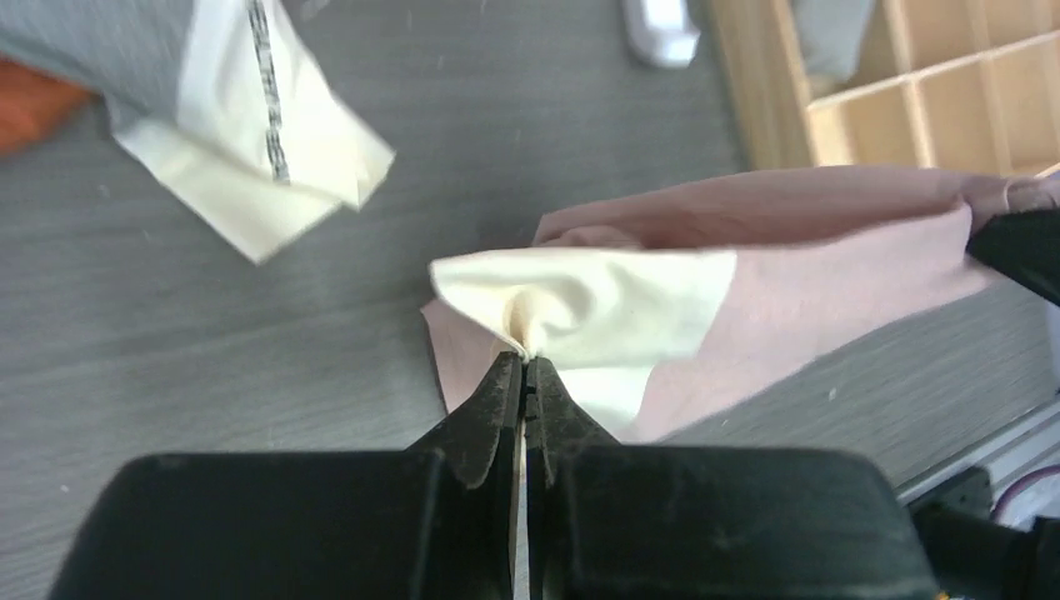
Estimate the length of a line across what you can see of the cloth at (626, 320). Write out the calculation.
Real span ≈ 21.2 cm
Edge pixels: (435, 360), (964, 251)
Span in pixels = √((964 - 435)² + (360 - 251)²) = 540 px
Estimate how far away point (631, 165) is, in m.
0.327
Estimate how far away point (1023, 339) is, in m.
0.537
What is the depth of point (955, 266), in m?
0.154
